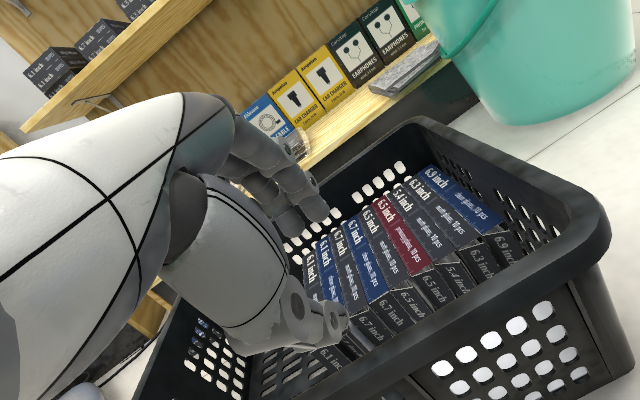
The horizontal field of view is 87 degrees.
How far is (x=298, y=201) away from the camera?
198 millimetres

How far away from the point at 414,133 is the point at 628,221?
248 millimetres

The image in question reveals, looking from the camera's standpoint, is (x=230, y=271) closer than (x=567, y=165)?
Yes

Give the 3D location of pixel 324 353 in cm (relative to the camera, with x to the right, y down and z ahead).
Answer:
(0.5, 15.9, 35.2)

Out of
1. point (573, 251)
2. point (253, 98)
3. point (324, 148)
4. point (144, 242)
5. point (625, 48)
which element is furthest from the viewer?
point (253, 98)

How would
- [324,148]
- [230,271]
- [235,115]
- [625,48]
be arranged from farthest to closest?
[324,148]
[625,48]
[235,115]
[230,271]

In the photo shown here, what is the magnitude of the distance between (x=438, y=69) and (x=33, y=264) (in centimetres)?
76.2

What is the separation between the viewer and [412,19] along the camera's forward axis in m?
0.918

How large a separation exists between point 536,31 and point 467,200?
0.270 m

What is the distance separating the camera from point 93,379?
3.012 ft

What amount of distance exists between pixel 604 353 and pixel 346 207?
1.074 ft

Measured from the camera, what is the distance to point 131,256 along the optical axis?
0.064 m

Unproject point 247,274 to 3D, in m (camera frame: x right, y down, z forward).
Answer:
(-0.019, 0.020, 0.090)

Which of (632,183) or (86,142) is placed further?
(632,183)

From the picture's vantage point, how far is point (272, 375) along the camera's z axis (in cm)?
50.3

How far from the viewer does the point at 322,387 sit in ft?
0.717

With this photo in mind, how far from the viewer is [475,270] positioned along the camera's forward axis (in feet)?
1.110

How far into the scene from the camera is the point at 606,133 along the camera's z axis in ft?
1.473

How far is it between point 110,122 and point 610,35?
61.7 centimetres

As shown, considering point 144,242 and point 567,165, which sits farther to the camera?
point 567,165

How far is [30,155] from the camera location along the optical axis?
6.3 centimetres

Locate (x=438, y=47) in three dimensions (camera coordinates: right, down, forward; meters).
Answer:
(0.237, -0.305, 0.679)

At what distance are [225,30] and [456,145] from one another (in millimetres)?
827
